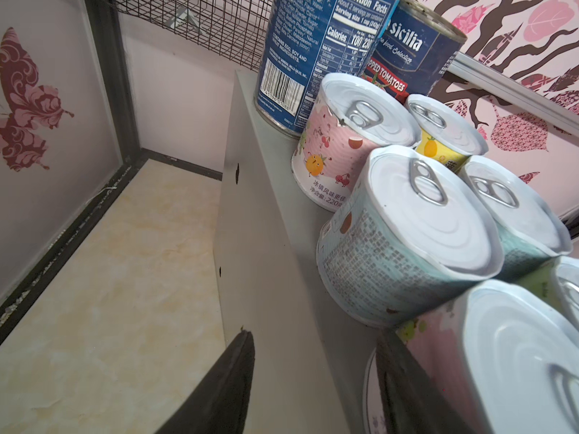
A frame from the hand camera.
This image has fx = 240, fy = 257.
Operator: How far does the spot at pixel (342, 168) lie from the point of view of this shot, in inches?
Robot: 5.8 inches
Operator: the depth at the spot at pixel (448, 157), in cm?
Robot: 16.3 centimetres
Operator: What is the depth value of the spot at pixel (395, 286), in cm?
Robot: 10.1 centimetres
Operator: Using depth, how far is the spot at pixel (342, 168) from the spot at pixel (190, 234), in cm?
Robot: 44.6 centimetres
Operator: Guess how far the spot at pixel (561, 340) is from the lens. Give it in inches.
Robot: 3.2 inches
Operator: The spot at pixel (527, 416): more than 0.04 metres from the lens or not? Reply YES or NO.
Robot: YES
